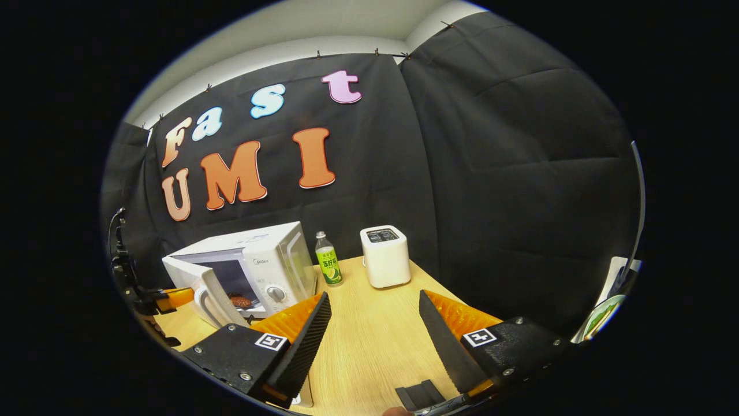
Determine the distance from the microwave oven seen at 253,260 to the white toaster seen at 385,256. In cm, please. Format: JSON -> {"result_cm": 32.6}
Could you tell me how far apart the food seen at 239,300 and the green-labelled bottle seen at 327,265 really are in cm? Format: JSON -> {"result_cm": 31.2}
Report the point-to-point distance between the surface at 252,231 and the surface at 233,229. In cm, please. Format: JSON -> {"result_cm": 40.2}
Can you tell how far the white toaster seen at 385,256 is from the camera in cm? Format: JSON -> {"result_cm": 48.0}
